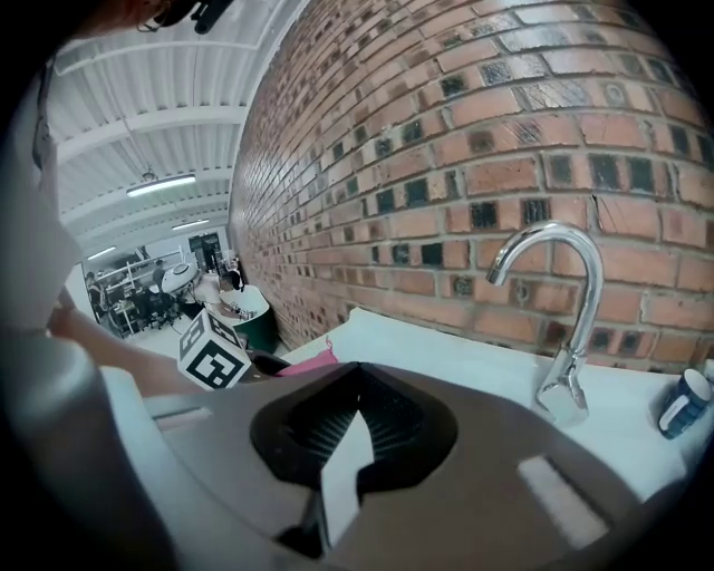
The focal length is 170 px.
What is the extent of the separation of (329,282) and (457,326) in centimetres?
45.4

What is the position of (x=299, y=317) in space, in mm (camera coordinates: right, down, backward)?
(-386, 228, -1044)

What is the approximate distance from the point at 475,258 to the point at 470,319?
11.8 cm

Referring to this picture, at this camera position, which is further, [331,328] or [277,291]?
[277,291]

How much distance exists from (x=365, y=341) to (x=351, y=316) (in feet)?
0.308

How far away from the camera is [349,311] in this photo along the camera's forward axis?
584mm

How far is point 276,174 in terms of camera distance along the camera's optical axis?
0.751 meters

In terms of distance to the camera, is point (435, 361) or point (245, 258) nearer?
point (435, 361)

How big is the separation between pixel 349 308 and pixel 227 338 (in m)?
0.429

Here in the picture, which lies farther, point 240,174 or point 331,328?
point 240,174

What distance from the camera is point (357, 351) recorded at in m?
0.456

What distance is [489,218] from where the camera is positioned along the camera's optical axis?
0.711ft

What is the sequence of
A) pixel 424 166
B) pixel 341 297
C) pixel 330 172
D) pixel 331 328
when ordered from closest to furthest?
1. pixel 424 166
2. pixel 330 172
3. pixel 341 297
4. pixel 331 328

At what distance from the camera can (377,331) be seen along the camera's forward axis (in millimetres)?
457

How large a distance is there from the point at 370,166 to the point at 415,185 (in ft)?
0.421

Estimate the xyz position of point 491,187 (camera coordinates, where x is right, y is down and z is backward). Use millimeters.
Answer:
(202, -145, -199)

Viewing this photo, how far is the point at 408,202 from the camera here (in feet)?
1.022

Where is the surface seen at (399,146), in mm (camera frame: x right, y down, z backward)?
(82, -273, -281)

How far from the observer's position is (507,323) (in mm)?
233

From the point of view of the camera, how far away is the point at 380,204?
361 mm

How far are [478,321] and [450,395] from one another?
28.2cm

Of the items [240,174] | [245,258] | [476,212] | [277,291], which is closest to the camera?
[476,212]

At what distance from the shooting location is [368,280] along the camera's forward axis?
0.465 meters
